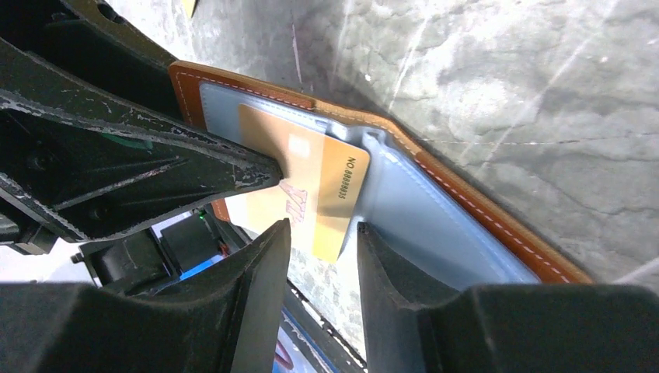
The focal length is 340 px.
* **fingertips → the card holder at <481, 225> (cm):** 7
* **depth of the orange-gold credit card at <311, 175> (cm):** 13
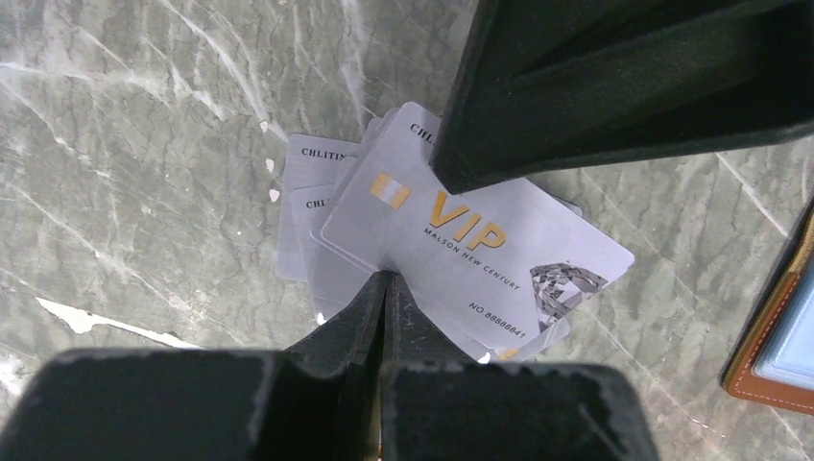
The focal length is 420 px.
* **fingertips → the silver-grey VIP credit card at <480, 240> (cm):** 4
